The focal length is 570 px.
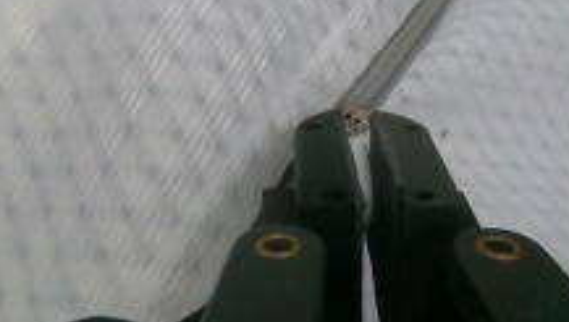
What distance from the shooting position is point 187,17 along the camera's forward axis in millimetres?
120

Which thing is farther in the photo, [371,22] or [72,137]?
[371,22]

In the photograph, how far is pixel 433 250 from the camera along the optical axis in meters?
0.079

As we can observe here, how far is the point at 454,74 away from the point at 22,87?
0.107 metres

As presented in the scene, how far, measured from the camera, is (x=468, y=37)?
0.163m

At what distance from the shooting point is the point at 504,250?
0.073 metres

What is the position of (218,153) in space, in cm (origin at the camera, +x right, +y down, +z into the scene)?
(-1.3, -0.2, 11.7)

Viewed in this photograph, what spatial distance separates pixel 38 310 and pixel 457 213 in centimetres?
7.2

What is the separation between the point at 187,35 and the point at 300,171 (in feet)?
0.142

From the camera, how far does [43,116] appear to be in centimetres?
10.4

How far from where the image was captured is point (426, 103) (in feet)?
0.487

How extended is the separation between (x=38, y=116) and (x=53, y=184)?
13 mm

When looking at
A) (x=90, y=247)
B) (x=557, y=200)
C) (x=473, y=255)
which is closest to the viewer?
(x=473, y=255)

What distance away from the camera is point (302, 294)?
67mm

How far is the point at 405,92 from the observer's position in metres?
0.148

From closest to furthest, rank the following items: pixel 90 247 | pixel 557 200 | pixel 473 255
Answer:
pixel 473 255 < pixel 90 247 < pixel 557 200

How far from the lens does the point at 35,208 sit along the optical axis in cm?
10.1

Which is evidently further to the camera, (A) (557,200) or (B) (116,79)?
(A) (557,200)

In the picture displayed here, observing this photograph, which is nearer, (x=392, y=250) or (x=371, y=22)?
(x=392, y=250)

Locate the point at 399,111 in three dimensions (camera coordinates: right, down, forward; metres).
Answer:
(0.030, -0.013, 0.145)

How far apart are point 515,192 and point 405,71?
4.3 centimetres

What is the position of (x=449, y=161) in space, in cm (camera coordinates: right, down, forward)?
(4.1, 0.0, 14.0)

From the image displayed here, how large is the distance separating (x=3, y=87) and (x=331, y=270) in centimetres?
7.2
